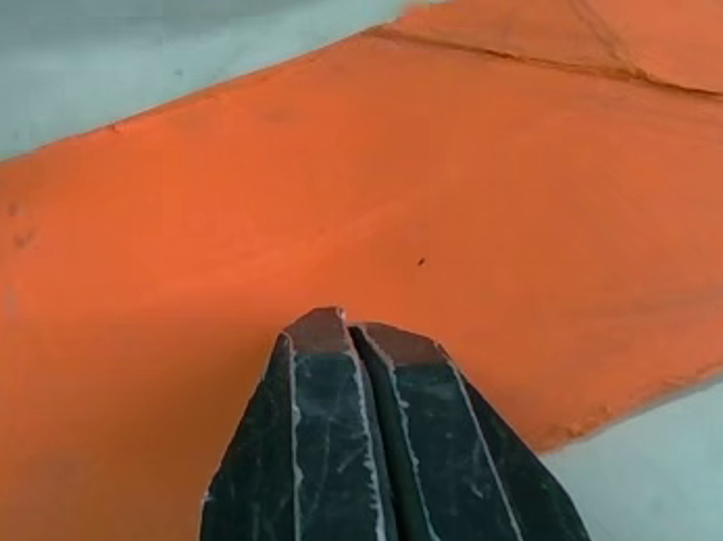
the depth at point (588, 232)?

118 mm

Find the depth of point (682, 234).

117 mm

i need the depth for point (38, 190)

120 mm

